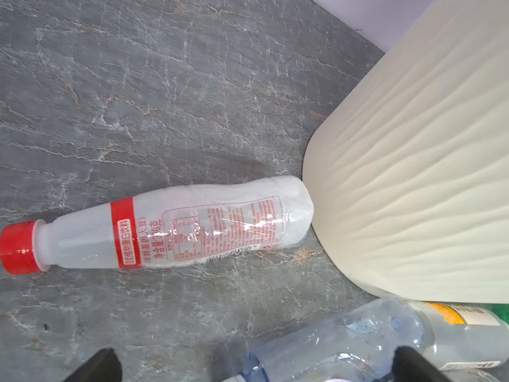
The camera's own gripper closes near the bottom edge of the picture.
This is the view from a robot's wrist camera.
In the end effector frame, the vertical misalignment between the approach axis and the bin located at column 491, row 157 is 46mm up.
For alignment with the bin located at column 491, row 157, the direction of travel is right.
The remaining forward travel before the fingers are even with the bin located at column 491, row 157 is 74mm.
